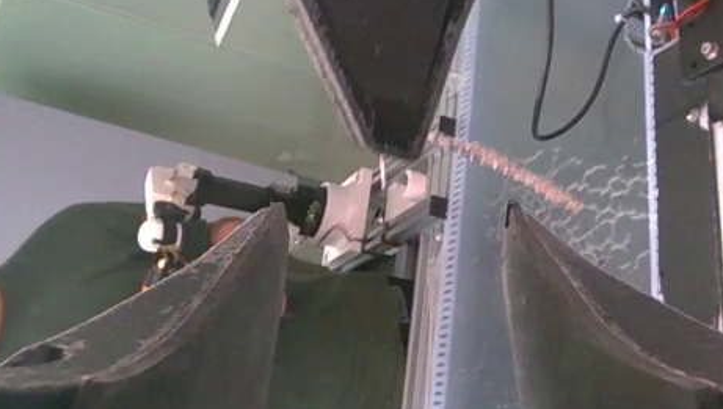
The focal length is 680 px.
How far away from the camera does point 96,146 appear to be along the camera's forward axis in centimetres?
212.1

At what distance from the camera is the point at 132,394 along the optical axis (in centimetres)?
6.8

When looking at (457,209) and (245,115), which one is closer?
(457,209)

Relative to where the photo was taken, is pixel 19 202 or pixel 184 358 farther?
pixel 19 202

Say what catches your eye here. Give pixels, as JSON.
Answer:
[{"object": "thin strand", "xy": [502, 170]}]

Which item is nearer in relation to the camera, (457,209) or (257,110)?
(457,209)

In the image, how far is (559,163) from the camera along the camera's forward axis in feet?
2.232

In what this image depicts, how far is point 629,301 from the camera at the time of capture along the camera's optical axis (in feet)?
0.304

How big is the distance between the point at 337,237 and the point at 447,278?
334 mm

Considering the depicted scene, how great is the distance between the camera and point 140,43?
1.823m

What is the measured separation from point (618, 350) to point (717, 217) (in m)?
0.459

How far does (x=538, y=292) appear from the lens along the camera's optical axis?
11.6 centimetres

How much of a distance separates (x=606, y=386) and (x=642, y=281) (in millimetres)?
494

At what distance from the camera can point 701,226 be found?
0.486 meters

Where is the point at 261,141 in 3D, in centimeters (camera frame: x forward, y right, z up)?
(224.9, -32.7, 21.1)

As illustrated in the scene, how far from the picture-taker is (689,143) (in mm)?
517

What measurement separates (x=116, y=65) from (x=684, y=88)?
172.0cm

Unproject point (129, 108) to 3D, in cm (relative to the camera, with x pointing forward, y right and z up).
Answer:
(214.1, -72.3, 30.3)
